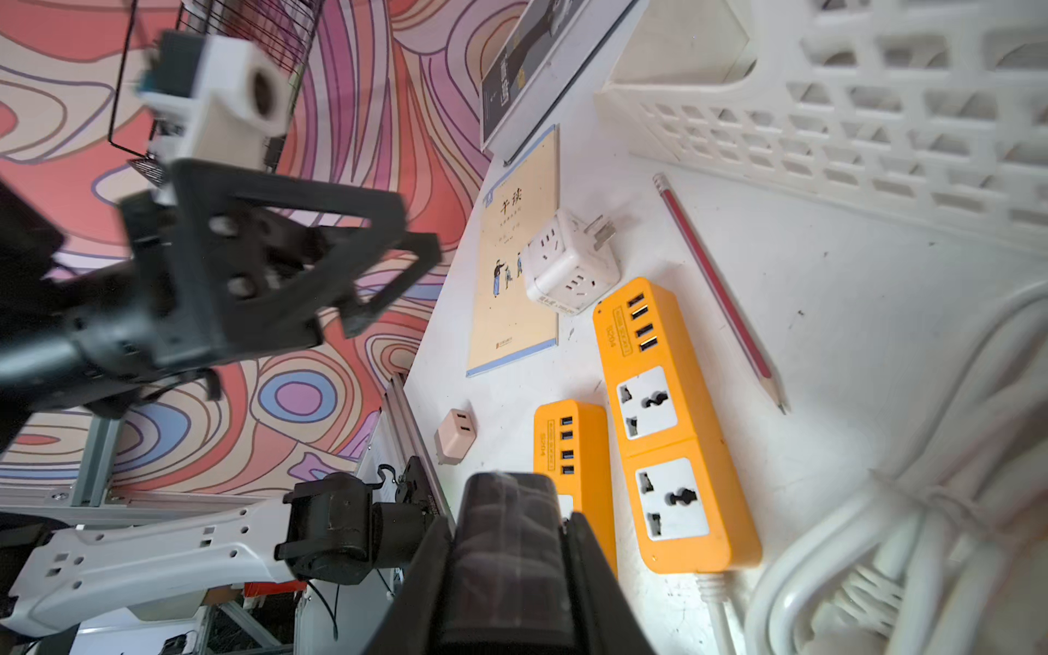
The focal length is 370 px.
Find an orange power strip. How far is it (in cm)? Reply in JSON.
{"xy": [696, 533], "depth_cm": 18.0}
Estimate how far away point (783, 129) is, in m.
0.158
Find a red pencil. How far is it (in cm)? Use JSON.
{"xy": [762, 369], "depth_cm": 20.2}
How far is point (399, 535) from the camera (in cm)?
40.4
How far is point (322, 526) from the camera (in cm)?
35.8
